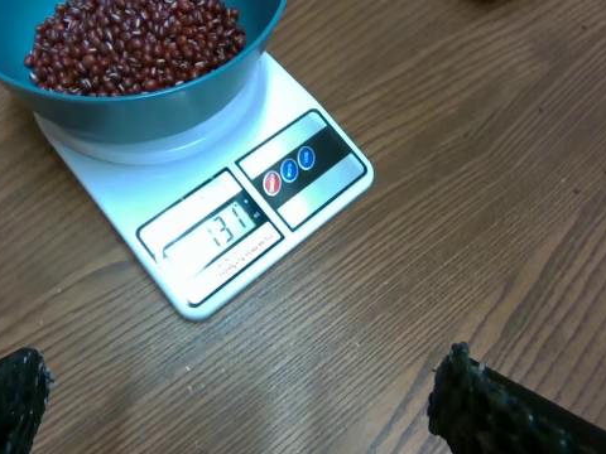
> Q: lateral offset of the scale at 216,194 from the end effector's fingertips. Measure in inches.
0.7 to the left
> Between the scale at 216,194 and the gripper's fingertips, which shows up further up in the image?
the scale at 216,194
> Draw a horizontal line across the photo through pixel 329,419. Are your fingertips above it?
yes
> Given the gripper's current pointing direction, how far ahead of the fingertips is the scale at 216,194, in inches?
6.1
